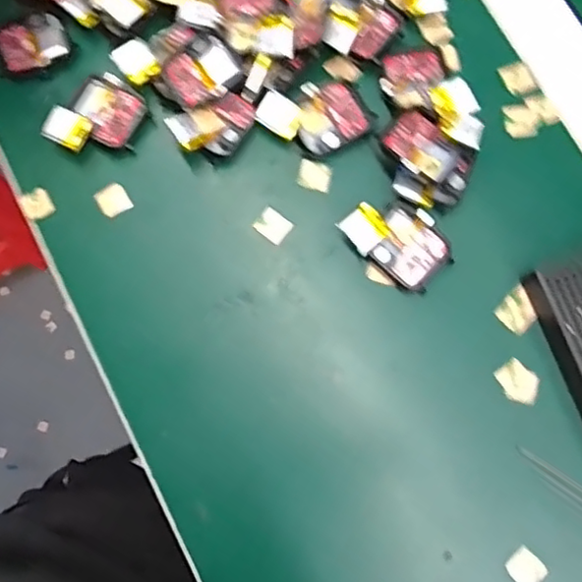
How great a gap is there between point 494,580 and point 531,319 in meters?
0.139

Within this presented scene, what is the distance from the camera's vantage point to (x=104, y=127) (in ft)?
1.212

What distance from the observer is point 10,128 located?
38.0 cm

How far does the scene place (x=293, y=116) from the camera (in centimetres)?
36.3

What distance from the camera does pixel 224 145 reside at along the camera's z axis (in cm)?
36.5

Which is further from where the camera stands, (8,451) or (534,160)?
(8,451)

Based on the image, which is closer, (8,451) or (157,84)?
(157,84)

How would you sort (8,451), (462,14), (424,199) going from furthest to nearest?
(8,451) > (462,14) > (424,199)

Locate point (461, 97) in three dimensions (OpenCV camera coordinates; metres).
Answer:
(0.096, -0.108, 0.358)

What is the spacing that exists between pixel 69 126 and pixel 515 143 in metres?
0.255

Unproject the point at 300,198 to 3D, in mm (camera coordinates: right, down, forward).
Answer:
(5, -54, 369)

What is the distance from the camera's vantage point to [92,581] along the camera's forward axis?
0.368m

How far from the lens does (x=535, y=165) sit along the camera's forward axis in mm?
366

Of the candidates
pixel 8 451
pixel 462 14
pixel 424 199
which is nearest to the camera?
pixel 424 199

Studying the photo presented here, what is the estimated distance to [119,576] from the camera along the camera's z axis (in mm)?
380

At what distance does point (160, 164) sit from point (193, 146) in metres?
0.025

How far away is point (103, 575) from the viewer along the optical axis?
376mm

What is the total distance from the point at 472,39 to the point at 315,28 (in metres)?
0.097

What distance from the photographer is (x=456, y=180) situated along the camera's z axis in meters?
0.354

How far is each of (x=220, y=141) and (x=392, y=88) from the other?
0.102 m

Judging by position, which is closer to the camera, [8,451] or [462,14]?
[462,14]

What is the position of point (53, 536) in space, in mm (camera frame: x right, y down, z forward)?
(-145, 150, 387)

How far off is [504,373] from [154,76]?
0.258 meters
